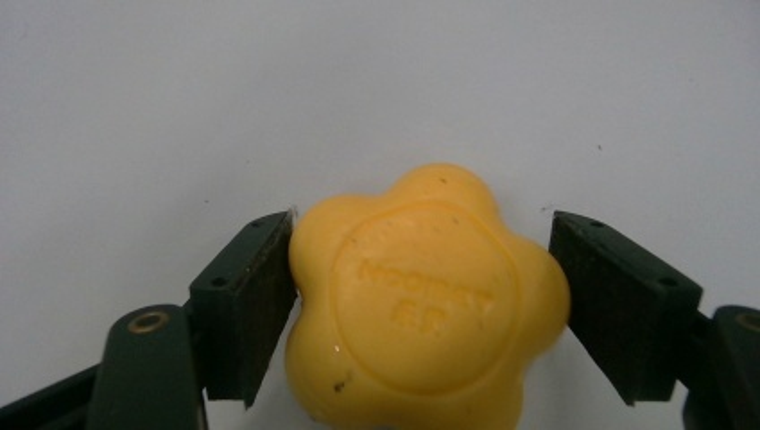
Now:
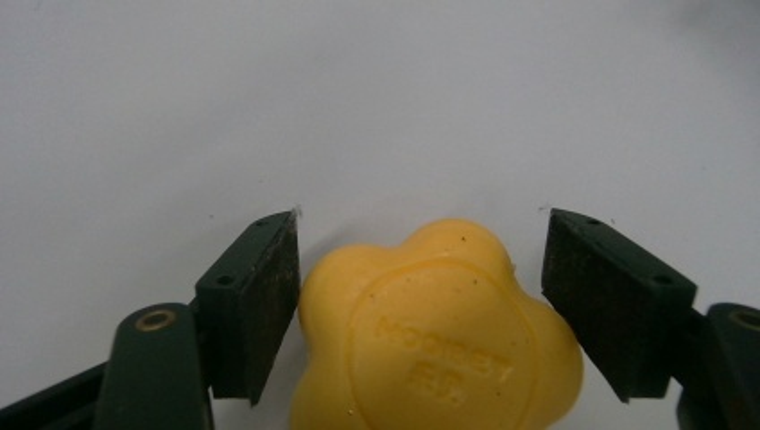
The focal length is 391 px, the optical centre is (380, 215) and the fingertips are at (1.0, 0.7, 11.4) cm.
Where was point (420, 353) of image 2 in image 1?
[402, 292]
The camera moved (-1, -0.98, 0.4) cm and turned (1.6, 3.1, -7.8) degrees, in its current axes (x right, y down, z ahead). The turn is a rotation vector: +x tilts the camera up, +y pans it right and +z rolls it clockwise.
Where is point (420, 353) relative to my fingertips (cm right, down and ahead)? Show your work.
In image 1: (402, 292)
Lens distortion: small
With the camera's turn undone = (402, 292) rotated by (-1.6, -3.1, 7.8) degrees = (370, 304)
Shift in x = 370 - 420 = -50 px
Pixels from centre = 370 - 380 = -10 px
Depth = (focal length · move right - pixels from centre · move ahead) / shift = (391 · (-1) - (-10) · 0.4) / (-50) = (-391 - (-4)) / (-50) = -387 / (-50) = 7.7 cm
Right of the camera = (x - centre x) · depth / focal length = (420 - 380) · 7.7 / 391 = 0.8 cm
Down from the camera = (y - centre y) · depth / focal length = (353 - 215) · 7.7 / 391 = 2.7 cm
From the fingertips = (right, down, depth) - fingertips = (0.8, 2.7, 7.7) - (1.0, 0.7, 11.4) = (-0.2, 2.0, -3.7) cm
Between the fingers? maybe
